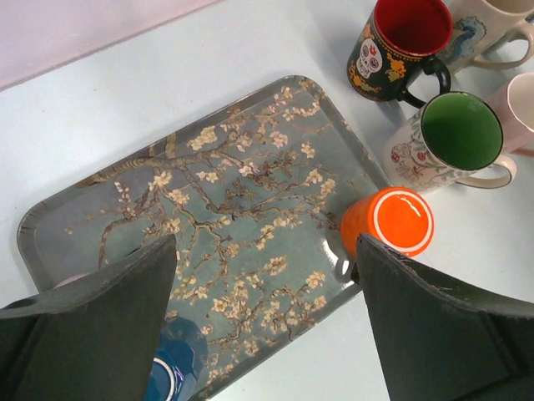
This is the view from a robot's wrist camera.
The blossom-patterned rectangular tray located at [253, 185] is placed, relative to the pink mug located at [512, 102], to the left in this shot.
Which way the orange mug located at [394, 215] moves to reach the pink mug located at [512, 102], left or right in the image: right.
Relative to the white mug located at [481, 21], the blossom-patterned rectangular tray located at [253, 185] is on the left in the image.
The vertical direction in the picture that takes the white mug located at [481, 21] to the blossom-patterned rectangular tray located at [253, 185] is down.
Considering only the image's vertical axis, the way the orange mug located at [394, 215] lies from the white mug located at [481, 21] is down.
